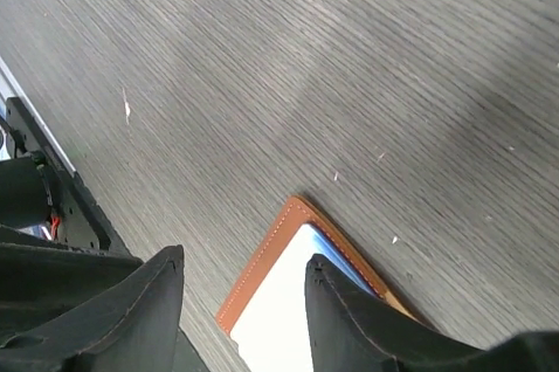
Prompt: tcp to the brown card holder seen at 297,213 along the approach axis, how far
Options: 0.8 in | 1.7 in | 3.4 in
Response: 1.7 in

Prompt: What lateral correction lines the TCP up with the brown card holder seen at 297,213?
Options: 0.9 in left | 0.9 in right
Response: 0.9 in right

